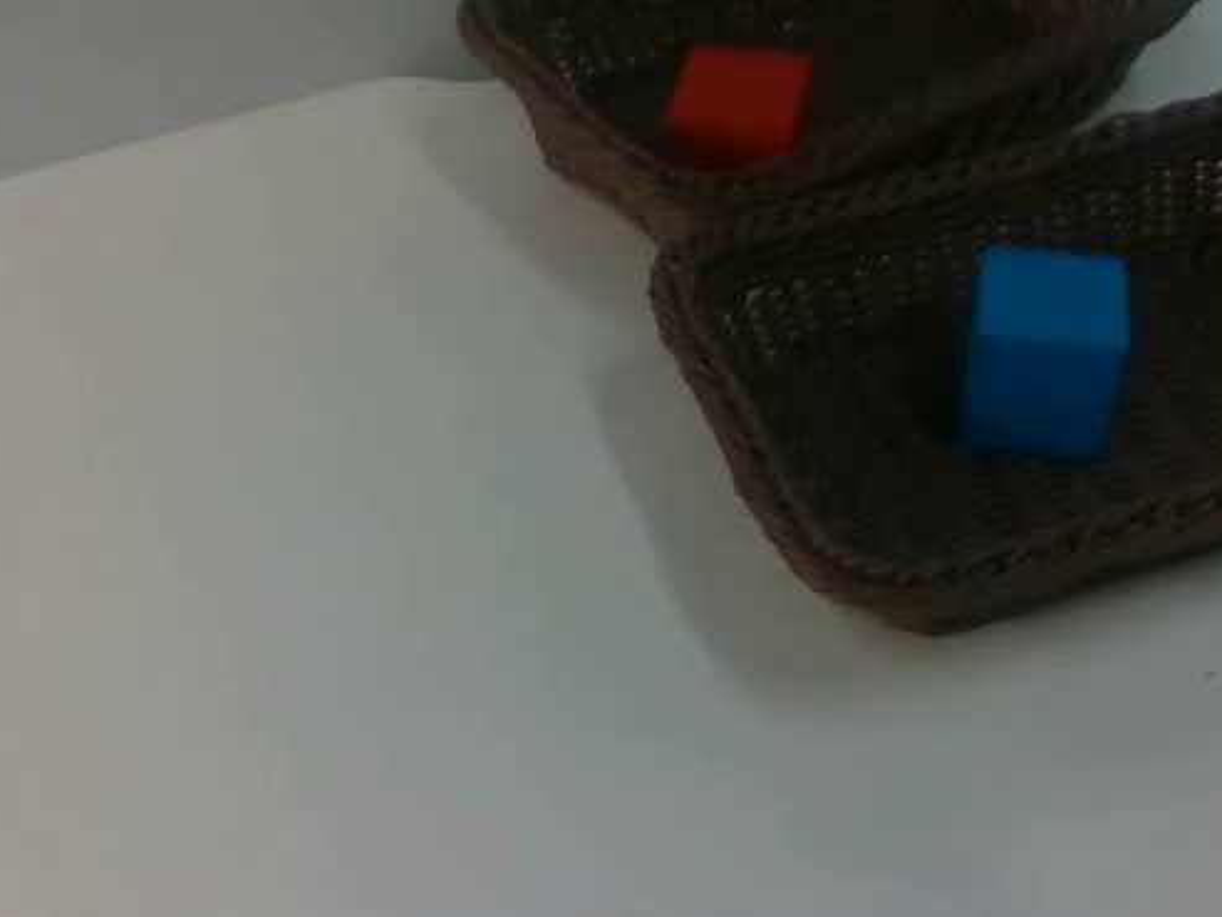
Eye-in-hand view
Which is farther from the spot the photo was taken from, the blue cube at (1047, 350) or the red cube at (734, 102)?
The red cube.
Does a 1.4 in opening suffice to grasp the blue cube at (1047, 350) across its width? Write 1 for yes and 0 for no.
0
What is the true length of the blue cube at (1047, 350), not its size in pixels?
3 in.
